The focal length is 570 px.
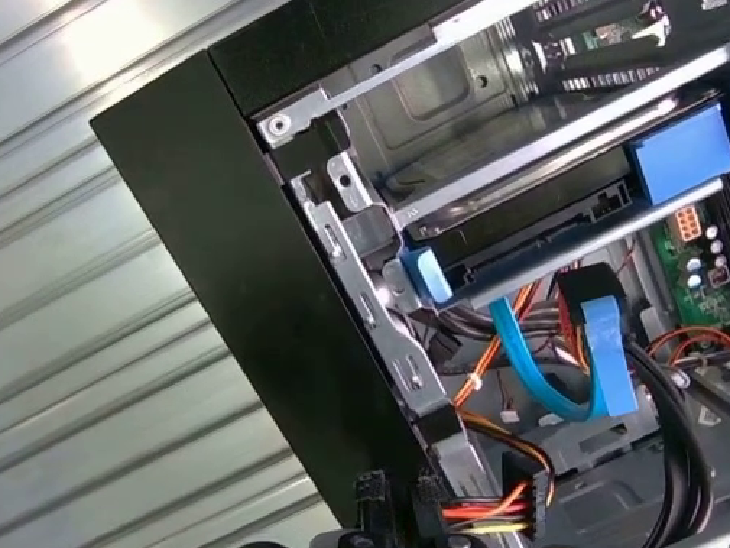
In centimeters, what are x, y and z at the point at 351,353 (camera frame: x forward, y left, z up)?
(16.3, 0.4, -2.3)

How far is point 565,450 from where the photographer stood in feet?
1.018

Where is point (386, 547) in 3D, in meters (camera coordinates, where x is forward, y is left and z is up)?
(0.112, -0.004, -0.054)

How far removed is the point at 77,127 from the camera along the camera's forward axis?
0.996ft

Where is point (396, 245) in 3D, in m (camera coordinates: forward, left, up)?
(0.174, -0.010, 0.009)

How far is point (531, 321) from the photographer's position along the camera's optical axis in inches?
11.34

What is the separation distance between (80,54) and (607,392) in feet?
0.969

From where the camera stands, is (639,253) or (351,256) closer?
(351,256)

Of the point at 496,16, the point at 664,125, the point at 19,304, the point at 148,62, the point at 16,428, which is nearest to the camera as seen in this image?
the point at 496,16

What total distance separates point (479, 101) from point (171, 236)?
0.702ft

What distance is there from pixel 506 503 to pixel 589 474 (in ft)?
0.709

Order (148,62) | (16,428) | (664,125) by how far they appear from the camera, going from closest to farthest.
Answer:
(664,125) → (148,62) → (16,428)

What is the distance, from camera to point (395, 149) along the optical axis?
317mm

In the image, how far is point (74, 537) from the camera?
0.373 m

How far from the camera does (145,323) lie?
0.335 meters

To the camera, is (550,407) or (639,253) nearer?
(550,407)

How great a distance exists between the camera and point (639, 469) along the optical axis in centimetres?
34.3

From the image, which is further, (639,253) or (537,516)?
(639,253)

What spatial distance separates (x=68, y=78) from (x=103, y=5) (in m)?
0.042

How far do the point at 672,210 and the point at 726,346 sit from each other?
0.206m

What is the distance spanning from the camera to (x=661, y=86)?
16.8 centimetres

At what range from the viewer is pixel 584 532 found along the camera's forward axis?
0.272m

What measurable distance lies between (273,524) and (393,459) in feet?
0.815
